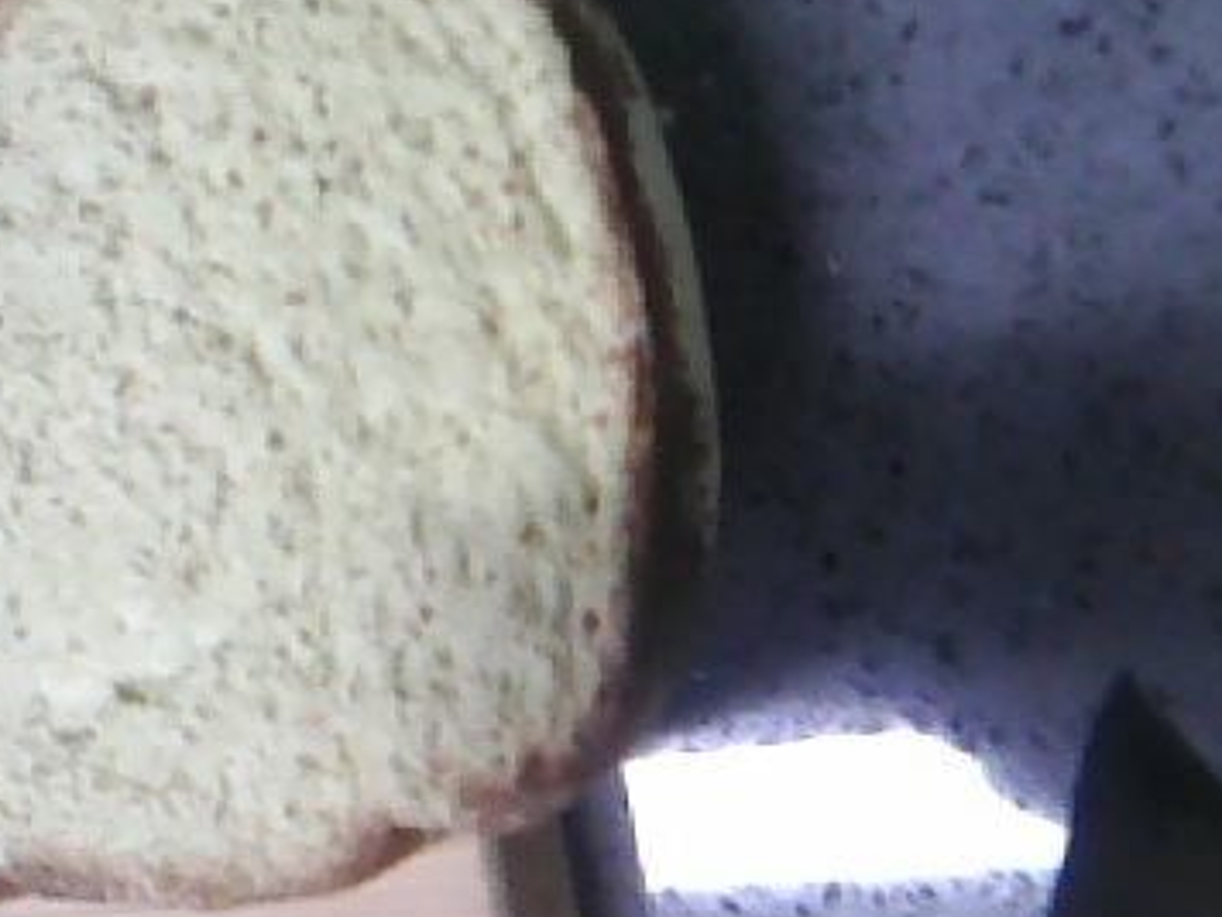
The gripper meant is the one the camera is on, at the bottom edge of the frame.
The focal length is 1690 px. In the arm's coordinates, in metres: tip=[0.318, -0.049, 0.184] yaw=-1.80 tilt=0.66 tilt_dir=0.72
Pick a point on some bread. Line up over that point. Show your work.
Bread: at (207, 348)
Where the gripper would land: (890, 724)
Offset right in the picture ~ -0.063 m
Offset up in the picture ~ 0.043 m
Picture right, in the arm's axes = (cos(yaw), sin(yaw)) = (cos(-1.80), sin(-1.80)) = (-0.227, -0.974)
Picture up, in the arm's axes = (-sin(yaw), cos(yaw)) = (0.974, -0.227)
Move = offset right * picture right + offset up * picture up = -0.063 * (-0.227, -0.974) + 0.043 * (0.974, -0.227) = (0.056, 0.052) m
New position = tip + move = (0.318, -0.049) + (0.056, 0.052) = (0.374, 0.003) m
Distance to move = sqrt(0.056**2 + 0.052**2) = 0.076 m
Already lined up (within 0.02 m)? 0.076 >= 0.02, so no
